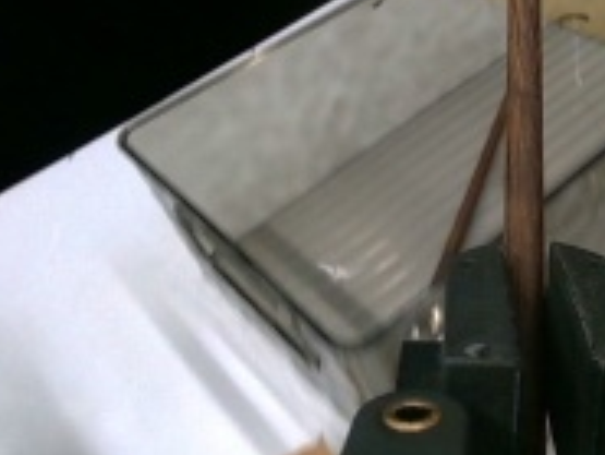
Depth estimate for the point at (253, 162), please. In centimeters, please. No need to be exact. About 33 centimeters from the camera.
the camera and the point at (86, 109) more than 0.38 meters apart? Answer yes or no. Yes.
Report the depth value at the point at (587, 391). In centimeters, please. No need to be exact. Depth: 7 centimeters.
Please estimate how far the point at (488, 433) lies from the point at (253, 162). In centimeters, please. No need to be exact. ~27 centimeters
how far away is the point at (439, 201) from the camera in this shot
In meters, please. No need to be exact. I'd say 0.32 meters.
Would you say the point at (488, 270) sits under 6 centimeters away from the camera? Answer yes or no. No.
